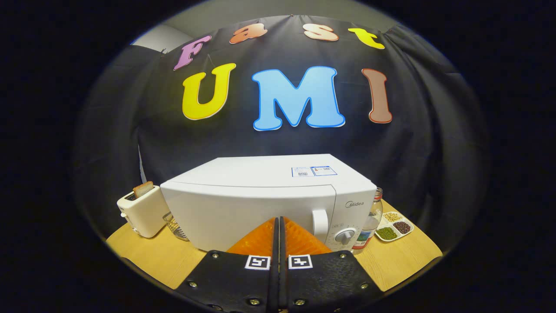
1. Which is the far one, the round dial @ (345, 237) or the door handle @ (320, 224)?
The round dial
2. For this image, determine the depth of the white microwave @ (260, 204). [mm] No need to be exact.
183 mm
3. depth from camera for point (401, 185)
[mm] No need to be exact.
505 mm
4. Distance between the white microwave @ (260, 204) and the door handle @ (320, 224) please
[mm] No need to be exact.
87 mm
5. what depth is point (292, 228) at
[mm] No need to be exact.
115 mm
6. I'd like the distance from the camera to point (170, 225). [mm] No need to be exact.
300 mm
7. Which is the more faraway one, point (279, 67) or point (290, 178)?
Point (279, 67)
